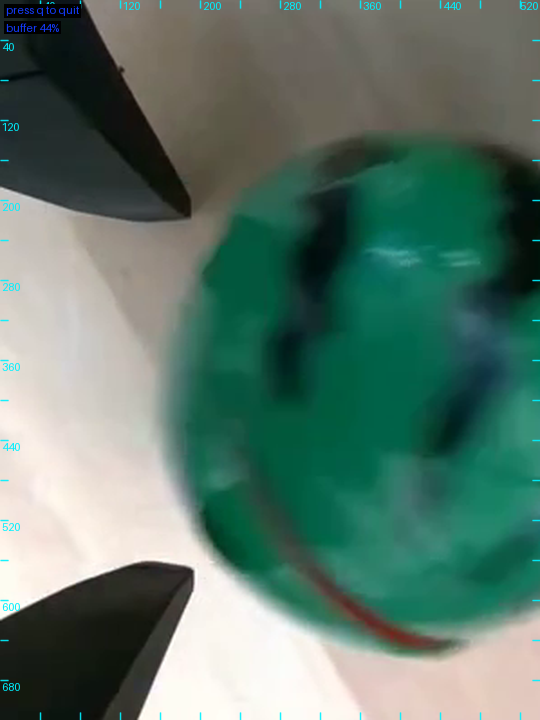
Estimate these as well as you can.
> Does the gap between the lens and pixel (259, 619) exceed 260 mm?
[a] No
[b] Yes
[a]
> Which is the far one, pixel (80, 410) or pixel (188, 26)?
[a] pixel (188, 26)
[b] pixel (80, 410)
[b]
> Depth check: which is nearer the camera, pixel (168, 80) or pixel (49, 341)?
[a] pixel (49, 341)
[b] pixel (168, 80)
[b]
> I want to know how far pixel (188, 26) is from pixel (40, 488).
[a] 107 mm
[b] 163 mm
[a]
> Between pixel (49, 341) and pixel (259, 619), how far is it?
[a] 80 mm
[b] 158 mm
[a]
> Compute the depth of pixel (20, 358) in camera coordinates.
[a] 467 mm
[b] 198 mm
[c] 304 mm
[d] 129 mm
[d]
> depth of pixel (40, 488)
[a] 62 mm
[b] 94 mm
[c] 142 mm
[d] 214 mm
[c]
